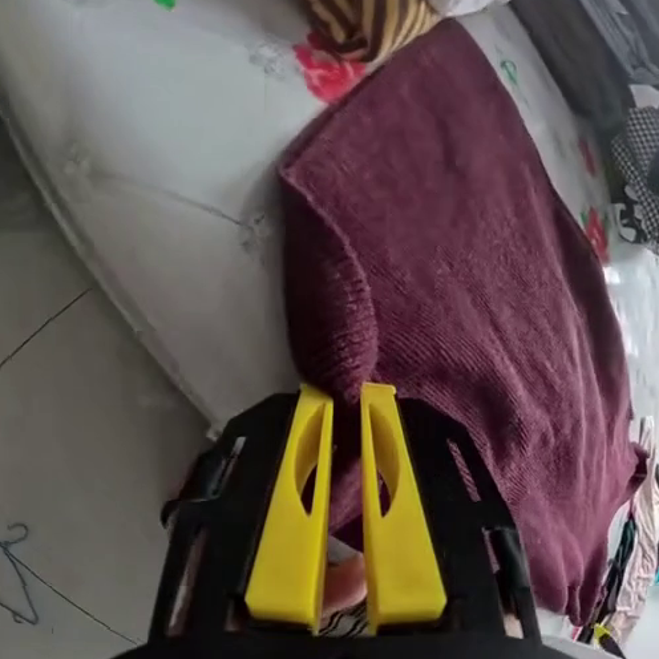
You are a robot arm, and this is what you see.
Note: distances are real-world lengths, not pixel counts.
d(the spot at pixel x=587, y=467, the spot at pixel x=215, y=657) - 0.575 meters.
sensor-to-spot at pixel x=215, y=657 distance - 0.042 meters.
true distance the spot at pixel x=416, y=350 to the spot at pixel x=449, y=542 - 0.189 meters.
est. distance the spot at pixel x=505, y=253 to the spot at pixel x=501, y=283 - 0.034 meters.
